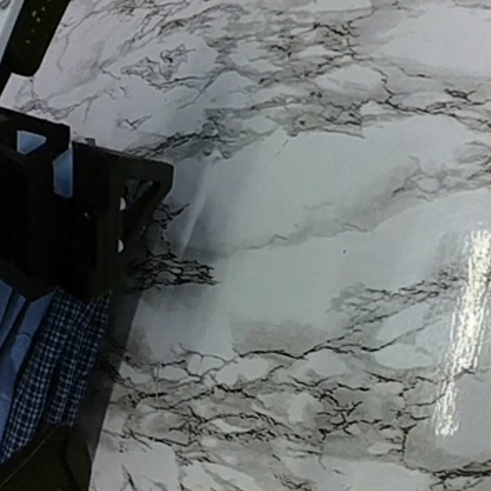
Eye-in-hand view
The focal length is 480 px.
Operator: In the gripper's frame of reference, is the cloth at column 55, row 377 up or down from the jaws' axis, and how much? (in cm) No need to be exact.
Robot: Down by 10 cm.
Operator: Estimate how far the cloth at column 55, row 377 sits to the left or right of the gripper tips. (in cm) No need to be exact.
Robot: Left by 13 cm.
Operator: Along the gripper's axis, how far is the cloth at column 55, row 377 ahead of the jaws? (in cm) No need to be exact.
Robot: 11 cm.
